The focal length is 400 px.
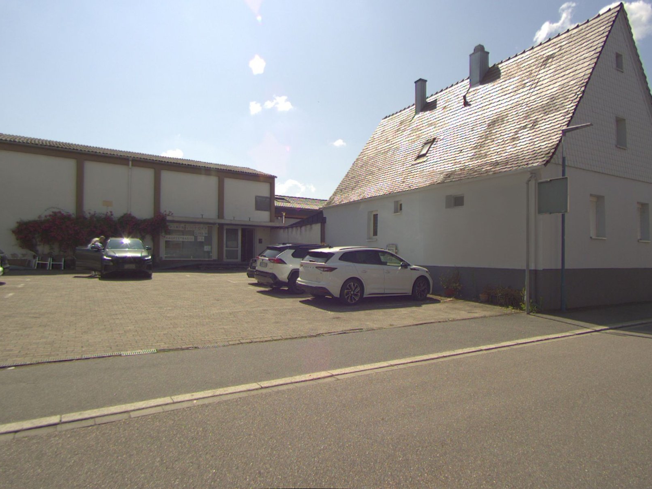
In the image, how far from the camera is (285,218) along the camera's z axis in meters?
31.9

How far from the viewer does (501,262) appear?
12.3 m

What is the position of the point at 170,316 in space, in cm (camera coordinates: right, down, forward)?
(-338, 149, 856)

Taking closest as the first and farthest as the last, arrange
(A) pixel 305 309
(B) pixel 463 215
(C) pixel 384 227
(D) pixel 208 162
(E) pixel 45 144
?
(A) pixel 305 309, (B) pixel 463 215, (C) pixel 384 227, (E) pixel 45 144, (D) pixel 208 162

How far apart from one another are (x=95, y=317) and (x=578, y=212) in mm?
13213

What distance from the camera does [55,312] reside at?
8446 millimetres

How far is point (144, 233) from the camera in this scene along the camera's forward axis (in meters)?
22.9

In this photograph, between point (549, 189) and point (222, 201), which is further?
point (222, 201)

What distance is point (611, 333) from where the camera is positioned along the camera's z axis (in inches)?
322

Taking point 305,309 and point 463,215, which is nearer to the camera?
point 305,309

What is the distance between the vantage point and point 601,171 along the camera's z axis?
13.1 meters

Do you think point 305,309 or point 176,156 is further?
point 176,156

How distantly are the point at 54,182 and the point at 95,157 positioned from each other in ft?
7.83

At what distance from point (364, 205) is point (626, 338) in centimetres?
1191

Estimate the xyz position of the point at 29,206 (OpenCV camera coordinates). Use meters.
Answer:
(-15.00, -1.84, 19.60)

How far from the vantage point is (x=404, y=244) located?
16061 millimetres

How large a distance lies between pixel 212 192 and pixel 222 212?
1.34m

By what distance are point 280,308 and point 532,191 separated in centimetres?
708

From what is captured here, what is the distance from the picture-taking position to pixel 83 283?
13.1 meters

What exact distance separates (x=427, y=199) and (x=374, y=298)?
477cm

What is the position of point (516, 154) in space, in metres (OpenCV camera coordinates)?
(5.72, -2.60, 12.40)

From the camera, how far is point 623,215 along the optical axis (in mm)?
13769

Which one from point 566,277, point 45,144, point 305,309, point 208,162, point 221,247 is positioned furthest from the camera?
point 208,162
